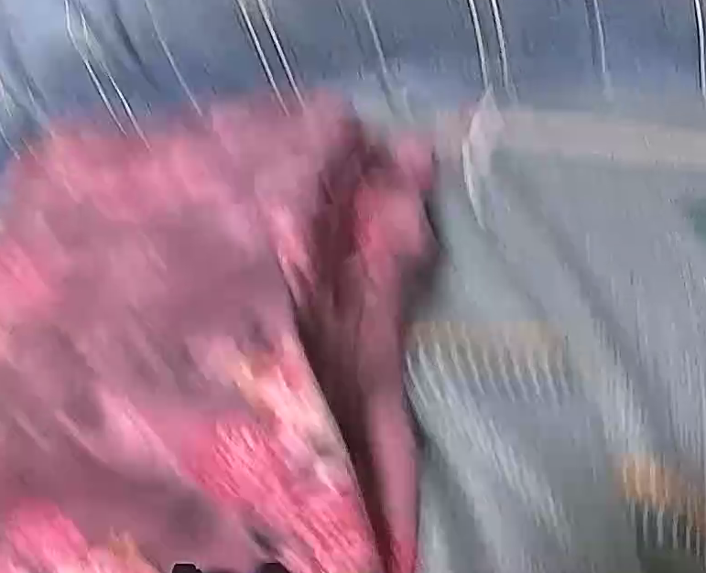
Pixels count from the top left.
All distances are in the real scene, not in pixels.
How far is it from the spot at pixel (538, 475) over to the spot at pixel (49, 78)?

50.0 cm

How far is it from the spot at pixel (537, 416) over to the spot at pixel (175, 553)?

9.9 cm

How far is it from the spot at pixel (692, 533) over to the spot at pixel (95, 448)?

15.5 cm

